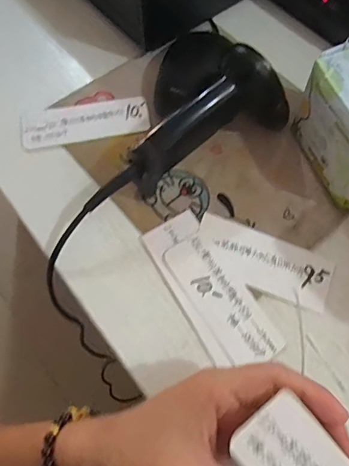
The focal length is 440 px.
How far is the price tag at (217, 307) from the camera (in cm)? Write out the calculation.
Edges: (183, 241), (263, 361)
Real size ~ 10.6 cm
Apparent size = sqrt((263 - 183)**2 + (361 - 241)**2) = 144 px
Distance = focal length * real size / apparent size = 440 * 10.6 / 144 = 32.4 cm
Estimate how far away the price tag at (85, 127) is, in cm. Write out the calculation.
Edges: (20, 133), (148, 113)
Real size ~ 11.8 cm
Apparent size = sqrt((148 - 20)**2 + (133 - 113)**2) = 130 px
Distance = focal length * real size / apparent size = 440 * 11.8 / 130 = 39.9 cm
